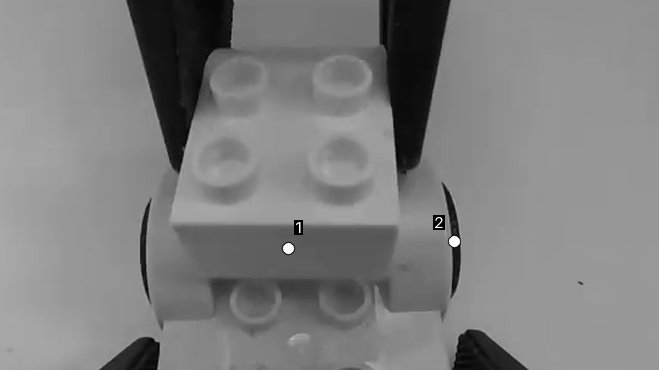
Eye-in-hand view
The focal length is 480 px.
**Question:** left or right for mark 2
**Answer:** Right.

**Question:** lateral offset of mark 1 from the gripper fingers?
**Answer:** 3 mm left.

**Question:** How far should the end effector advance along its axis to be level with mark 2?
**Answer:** 8 mm.

